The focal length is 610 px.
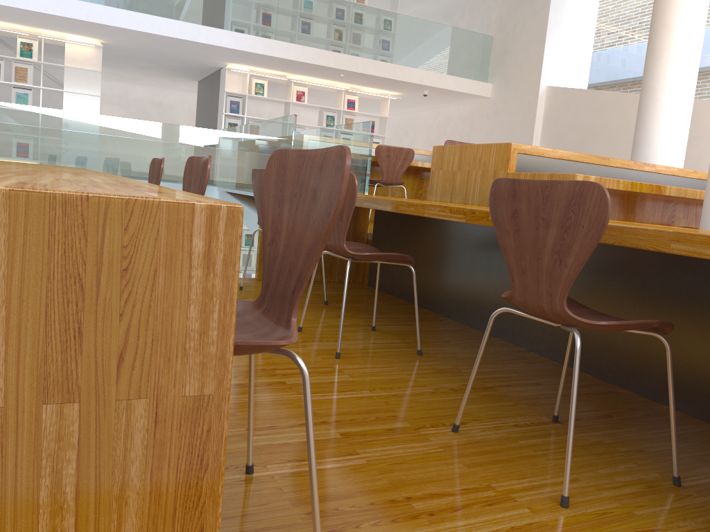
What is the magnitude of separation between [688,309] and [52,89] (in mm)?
8598

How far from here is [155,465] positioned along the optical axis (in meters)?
0.48

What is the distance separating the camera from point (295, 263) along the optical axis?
1.02m

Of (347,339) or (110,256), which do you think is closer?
(110,256)

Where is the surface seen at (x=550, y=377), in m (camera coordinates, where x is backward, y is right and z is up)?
(-2.32, 0.74, -0.42)

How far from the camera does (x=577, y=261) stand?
133 centimetres

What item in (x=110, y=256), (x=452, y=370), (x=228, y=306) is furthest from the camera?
(x=452, y=370)

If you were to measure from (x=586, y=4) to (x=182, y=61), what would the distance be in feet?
19.7

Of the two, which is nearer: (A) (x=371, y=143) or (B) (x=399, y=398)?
(B) (x=399, y=398)

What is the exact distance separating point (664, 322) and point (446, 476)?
606 mm

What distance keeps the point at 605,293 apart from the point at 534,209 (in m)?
1.09

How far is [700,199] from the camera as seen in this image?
3.19m

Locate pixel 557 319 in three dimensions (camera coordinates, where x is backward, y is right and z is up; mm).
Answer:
(-1425, 470, -125)

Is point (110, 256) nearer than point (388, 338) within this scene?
Yes

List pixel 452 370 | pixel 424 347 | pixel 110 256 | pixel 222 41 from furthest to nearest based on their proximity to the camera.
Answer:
pixel 222 41 → pixel 424 347 → pixel 452 370 → pixel 110 256

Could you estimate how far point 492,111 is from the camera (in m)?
9.96

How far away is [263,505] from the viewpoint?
1203mm

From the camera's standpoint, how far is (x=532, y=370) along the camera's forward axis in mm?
2381

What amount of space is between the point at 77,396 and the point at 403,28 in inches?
379

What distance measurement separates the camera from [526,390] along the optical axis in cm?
212

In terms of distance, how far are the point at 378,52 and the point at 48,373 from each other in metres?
9.35

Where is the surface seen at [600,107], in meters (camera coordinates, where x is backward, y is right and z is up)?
(-8.11, 3.24, 2.10)

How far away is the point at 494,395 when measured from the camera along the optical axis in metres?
2.03
